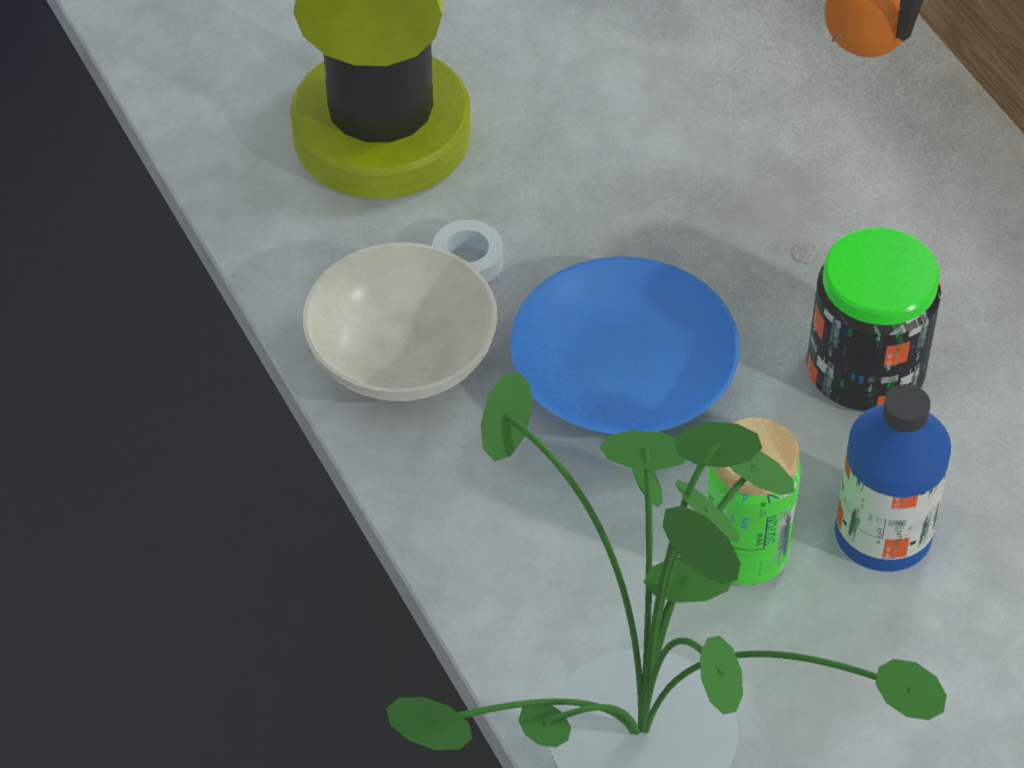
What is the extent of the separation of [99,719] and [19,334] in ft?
1.611

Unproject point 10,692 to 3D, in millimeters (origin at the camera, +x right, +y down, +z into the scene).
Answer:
(-481, 296, 2606)

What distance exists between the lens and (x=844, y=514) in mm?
1851

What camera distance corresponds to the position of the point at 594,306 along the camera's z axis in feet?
6.572

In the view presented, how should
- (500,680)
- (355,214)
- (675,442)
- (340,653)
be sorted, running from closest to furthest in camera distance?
(675,442)
(500,680)
(355,214)
(340,653)

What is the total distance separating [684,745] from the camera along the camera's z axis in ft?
5.447

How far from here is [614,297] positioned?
200.6 centimetres

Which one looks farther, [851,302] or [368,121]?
[368,121]

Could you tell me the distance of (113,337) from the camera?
287.8 cm

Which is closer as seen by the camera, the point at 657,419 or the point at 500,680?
the point at 500,680

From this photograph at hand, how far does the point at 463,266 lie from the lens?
198.5 cm

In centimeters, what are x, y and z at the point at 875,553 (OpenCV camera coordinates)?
(24.8, 11.6, 185.3)

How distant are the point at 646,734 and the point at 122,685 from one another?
41.45 inches

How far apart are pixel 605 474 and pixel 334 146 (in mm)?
350

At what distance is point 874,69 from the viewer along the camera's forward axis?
2.167 metres

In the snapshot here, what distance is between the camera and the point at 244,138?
2.121 metres

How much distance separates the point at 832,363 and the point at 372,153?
39.5cm
